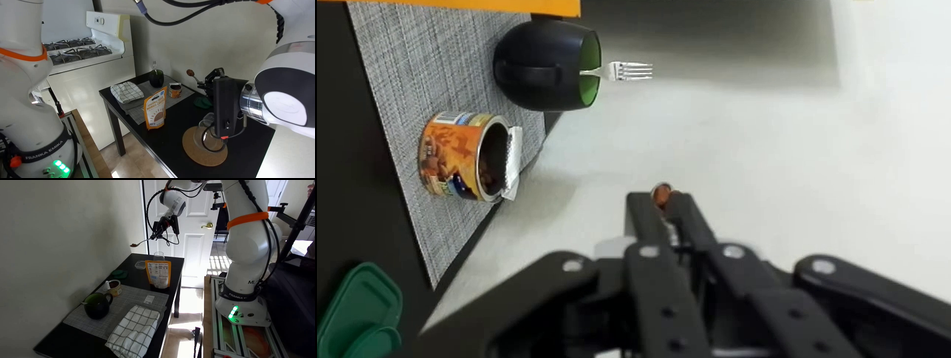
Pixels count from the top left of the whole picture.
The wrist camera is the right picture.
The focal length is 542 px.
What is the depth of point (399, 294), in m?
0.489
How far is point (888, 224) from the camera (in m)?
0.620
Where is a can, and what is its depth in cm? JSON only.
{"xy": [452, 155], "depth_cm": 48.7}
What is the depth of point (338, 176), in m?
0.405
